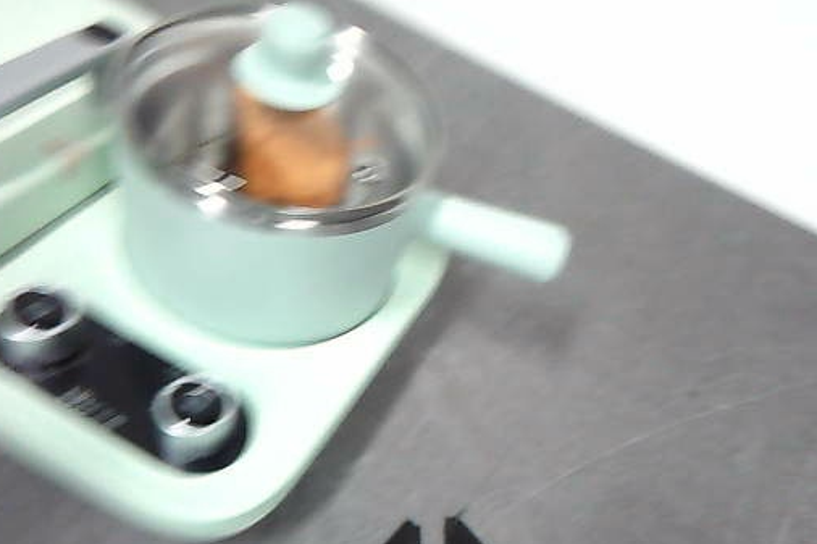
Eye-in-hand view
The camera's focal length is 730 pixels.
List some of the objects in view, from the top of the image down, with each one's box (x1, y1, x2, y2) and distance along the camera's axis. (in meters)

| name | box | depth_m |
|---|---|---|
| mint green pot | [108, 10, 568, 345] | 0.334 |
| orange food piece | [237, 90, 350, 208] | 0.356 |

